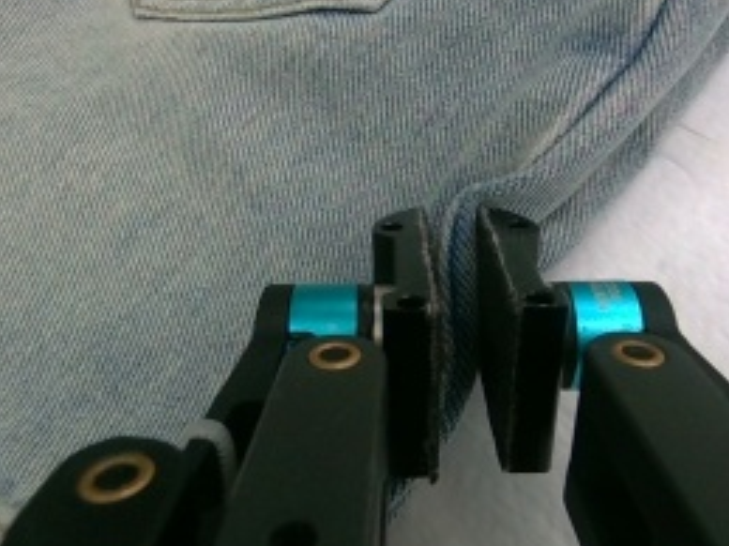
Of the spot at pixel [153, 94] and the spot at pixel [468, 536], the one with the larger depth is the spot at pixel [153, 94].
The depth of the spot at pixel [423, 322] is 7.7 cm.
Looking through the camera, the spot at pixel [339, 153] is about 12.4 cm away.
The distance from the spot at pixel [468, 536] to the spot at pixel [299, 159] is 7.8 cm.
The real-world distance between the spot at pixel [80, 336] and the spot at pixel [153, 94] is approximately 6.0 cm.
